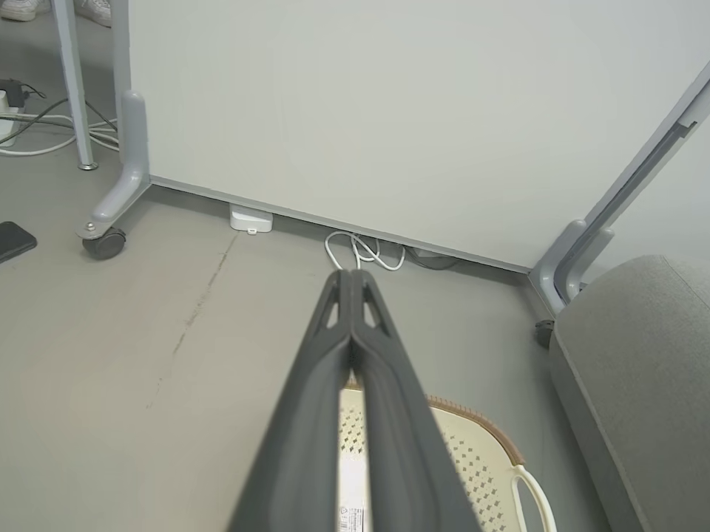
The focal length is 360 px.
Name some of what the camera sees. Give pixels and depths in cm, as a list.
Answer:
- sofa [685, 392]: 42.4 cm
- basket [475, 450]: 45.1 cm

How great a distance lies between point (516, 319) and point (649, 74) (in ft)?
1.793

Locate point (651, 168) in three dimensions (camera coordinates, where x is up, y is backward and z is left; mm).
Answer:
(199, -707, -609)

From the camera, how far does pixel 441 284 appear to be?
34.08 inches

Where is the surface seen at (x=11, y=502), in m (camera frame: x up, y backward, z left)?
(-0.258, -0.379, 0.373)

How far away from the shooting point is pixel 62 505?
1.283ft

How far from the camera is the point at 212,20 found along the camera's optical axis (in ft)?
1.815

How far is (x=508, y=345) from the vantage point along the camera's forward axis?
77.9 centimetres

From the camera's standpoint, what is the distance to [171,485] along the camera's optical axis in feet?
1.427

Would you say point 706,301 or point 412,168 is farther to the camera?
point 412,168

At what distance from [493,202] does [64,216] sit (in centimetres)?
86.6

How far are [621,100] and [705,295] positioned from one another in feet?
1.225

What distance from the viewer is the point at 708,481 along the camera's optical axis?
1.219ft

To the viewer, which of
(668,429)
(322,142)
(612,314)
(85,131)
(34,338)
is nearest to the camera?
(668,429)

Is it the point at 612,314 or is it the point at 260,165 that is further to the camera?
the point at 260,165

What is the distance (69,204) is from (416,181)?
27.67 inches

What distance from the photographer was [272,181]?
0.740m

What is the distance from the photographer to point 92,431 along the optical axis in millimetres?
451
